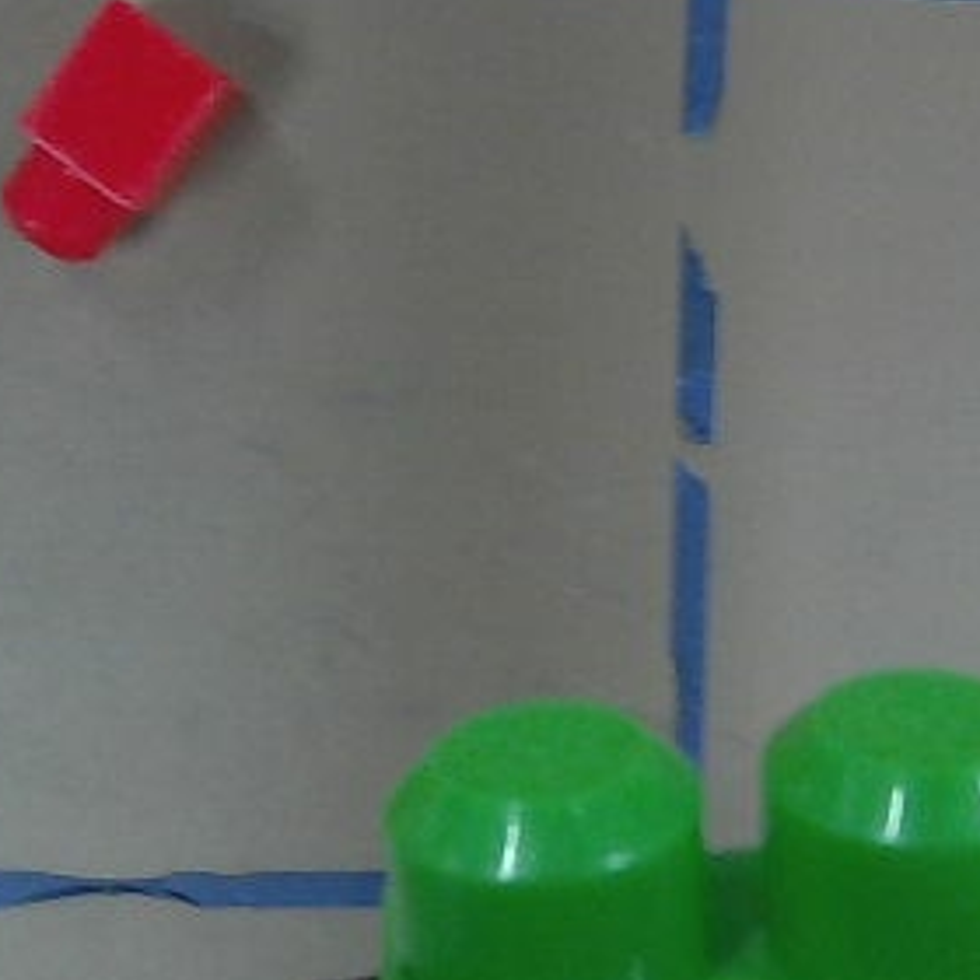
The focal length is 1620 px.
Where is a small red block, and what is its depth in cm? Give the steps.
Position in the image: (134, 103)
Edge pixels: (31, 241), (180, 42)
Apparent span = √((180 - 31)² + (241 - 42)²) = 249 px
Actual span ≈ 5.8 cm
Distance from the camera = focal length × actual span / apparent span = 1620 × 5.8 / 249 = 37.7 cm
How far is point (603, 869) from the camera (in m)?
0.126
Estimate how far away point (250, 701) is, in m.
0.414
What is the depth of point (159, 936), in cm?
42.0
